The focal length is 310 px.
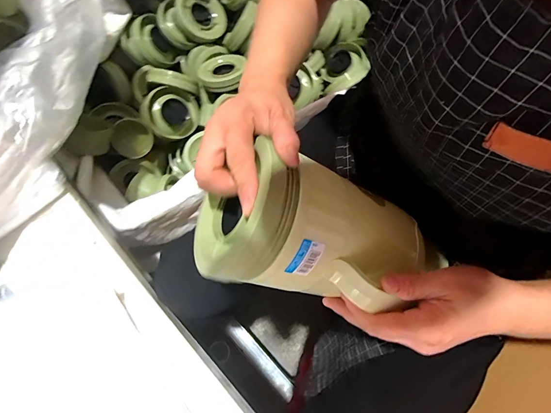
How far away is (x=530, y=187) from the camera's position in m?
0.23

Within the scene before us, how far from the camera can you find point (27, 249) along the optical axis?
456 millimetres

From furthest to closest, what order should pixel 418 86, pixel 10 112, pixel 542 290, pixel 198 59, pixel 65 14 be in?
pixel 198 59
pixel 65 14
pixel 10 112
pixel 542 290
pixel 418 86

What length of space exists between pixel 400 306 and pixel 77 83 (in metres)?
0.64

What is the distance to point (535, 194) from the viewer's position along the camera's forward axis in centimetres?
22.6

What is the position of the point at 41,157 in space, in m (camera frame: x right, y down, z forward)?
(-0.358, -0.075, 0.479)

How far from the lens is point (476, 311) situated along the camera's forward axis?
0.843 ft

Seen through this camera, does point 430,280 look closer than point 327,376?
Yes

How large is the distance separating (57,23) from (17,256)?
0.39 metres

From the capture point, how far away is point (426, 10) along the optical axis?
0.708 ft

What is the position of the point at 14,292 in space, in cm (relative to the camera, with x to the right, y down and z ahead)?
(-35.4, 11.8, 43.0)

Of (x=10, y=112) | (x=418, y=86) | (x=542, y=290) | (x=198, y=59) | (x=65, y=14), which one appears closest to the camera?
(x=418, y=86)

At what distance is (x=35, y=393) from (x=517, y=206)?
565 mm

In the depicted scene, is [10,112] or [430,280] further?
[10,112]

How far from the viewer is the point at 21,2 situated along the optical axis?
1.818ft

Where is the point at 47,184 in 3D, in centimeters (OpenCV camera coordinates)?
(-34.9, -3.3, 48.2)

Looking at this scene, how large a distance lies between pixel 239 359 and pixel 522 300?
908mm

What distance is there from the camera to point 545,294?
0.26m

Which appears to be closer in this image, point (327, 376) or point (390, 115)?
point (390, 115)

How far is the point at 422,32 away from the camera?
8.83 inches

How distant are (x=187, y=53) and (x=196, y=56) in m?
0.04

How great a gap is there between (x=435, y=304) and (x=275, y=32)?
1.033ft

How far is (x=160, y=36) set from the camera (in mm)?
881
